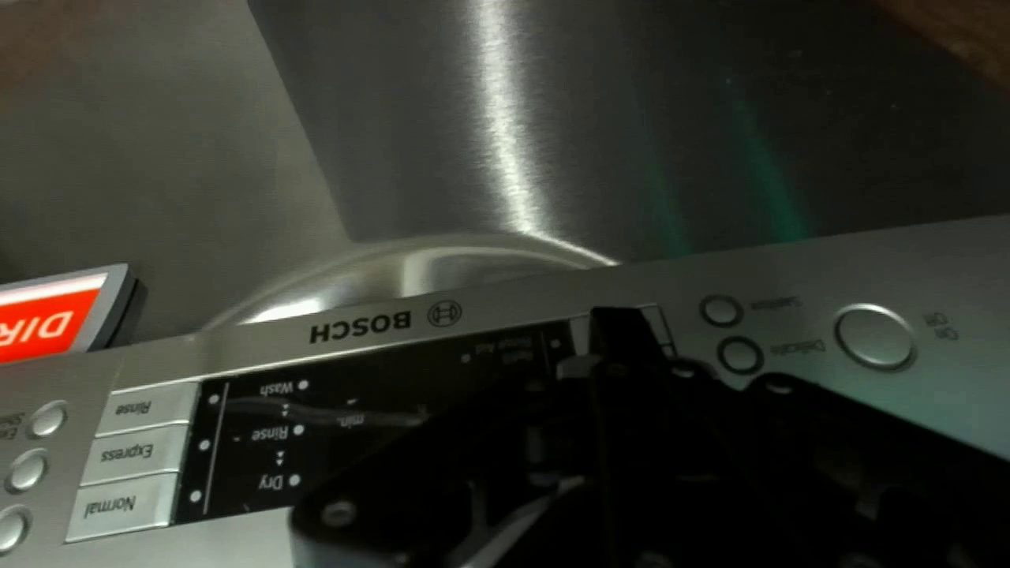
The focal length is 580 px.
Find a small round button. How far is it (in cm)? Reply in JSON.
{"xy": [742, 357], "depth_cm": 17.2}
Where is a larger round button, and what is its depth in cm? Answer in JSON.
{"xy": [16, 521], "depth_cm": 16.5}
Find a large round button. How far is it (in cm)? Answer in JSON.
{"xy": [871, 332], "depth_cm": 17.5}
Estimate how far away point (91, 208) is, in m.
0.30
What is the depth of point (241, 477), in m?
0.17
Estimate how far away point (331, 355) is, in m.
0.19
